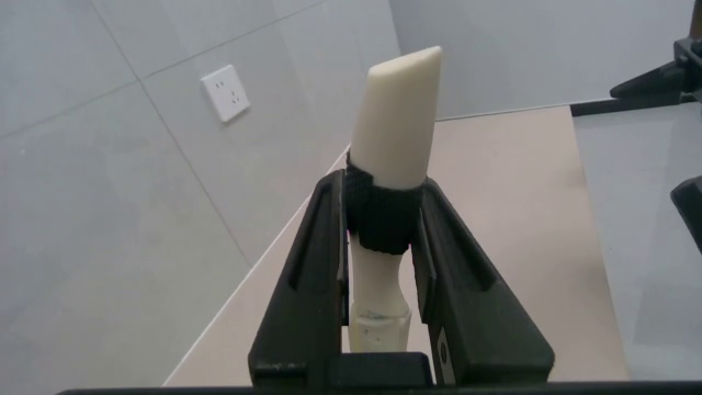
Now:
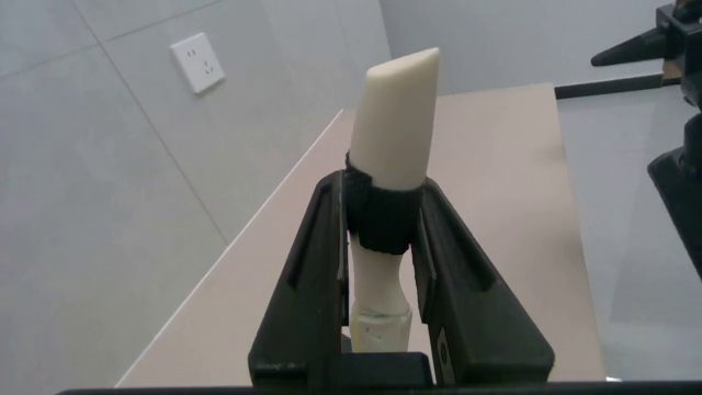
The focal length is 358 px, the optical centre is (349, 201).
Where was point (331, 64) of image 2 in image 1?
[349, 88]
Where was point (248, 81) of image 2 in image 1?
[271, 109]
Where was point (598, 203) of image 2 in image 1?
[618, 222]
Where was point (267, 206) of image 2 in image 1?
[288, 229]
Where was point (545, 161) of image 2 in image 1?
[564, 185]
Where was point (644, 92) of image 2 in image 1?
[662, 109]
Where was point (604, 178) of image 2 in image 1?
[624, 197]
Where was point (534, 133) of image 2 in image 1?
[552, 156]
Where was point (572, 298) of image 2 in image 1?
[596, 326]
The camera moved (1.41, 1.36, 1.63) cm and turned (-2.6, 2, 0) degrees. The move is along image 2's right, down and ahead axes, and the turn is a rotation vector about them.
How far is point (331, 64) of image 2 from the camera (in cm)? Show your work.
Same point in image 1: (349, 88)
Lens distortion: small
With the camera's turn undone = (349, 88) rotated by (2.6, -2, 0) degrees = (336, 70)
Parallax in y = 70 - 64 = 6 px, too small to triangulate
Depth ~ 108.6 cm
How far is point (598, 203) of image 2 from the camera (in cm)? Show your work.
Same point in image 1: (618, 222)
Lens distortion: small
With the camera's turn undone = (618, 222) rotated by (2.6, -2, 0) degrees = (599, 205)
Parallax in y = 205 - 203 = 2 px, too small to triangulate
Depth ~ 156.1 cm
